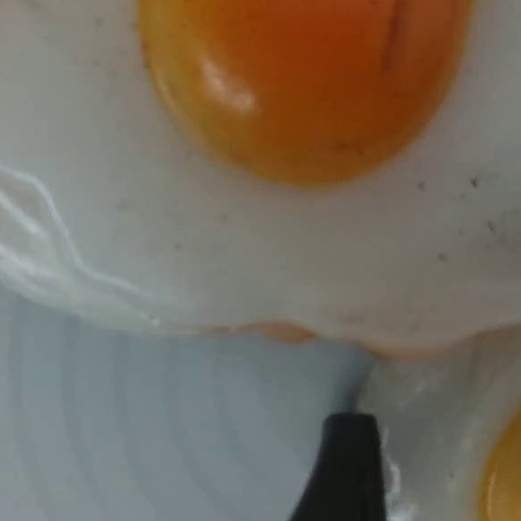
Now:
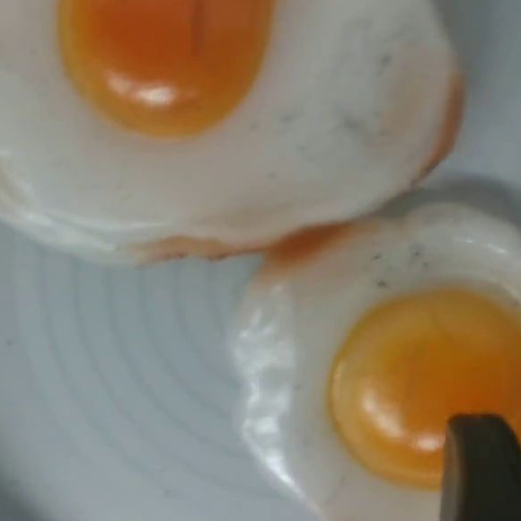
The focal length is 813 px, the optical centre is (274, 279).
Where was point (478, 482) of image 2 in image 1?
on the gripper
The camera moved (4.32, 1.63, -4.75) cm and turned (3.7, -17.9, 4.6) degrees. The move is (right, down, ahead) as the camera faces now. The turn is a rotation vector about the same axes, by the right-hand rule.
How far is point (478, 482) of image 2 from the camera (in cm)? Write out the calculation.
In image 1: it moves with the camera, so can't triangulate
Depth ~ 9.2 cm
